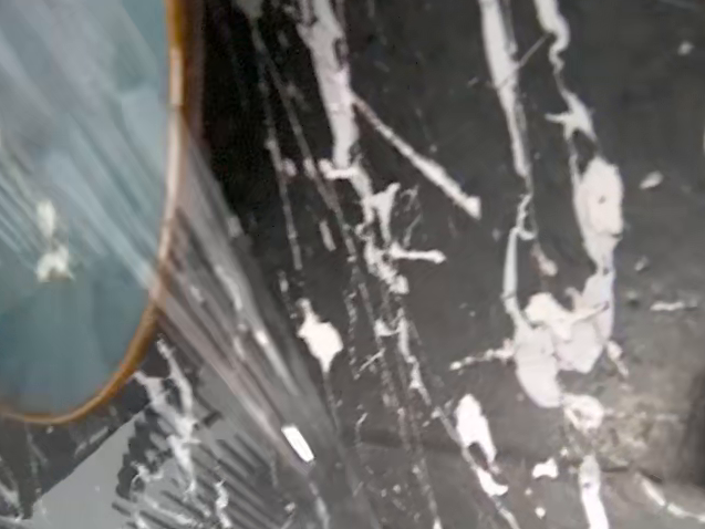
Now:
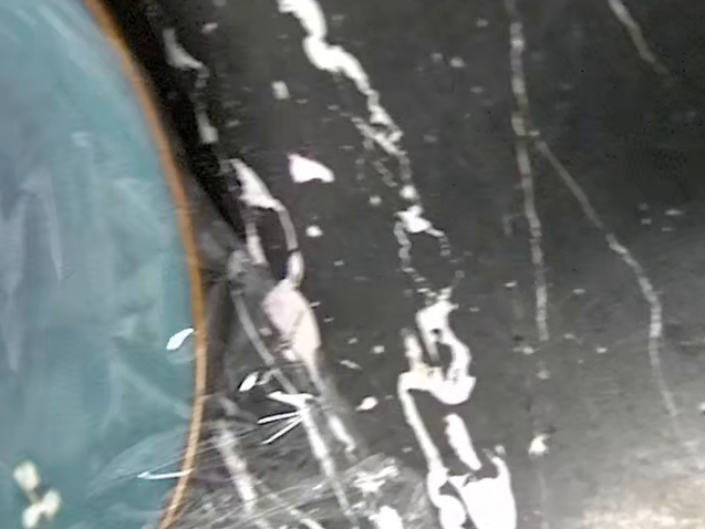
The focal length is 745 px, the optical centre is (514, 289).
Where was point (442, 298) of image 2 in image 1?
out of view
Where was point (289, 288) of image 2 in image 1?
out of view
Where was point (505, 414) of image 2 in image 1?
out of view
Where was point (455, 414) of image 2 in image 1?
out of view
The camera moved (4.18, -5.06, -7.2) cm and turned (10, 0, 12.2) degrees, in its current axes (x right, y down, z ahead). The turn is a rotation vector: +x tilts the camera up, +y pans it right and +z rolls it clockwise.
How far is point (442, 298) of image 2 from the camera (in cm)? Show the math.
Same point in image 1: out of view, so can't triangulate
Depth ≈ 15.2 cm
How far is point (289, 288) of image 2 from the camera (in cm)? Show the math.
Same point in image 1: out of view, so can't triangulate
Depth ≈ 17.4 cm
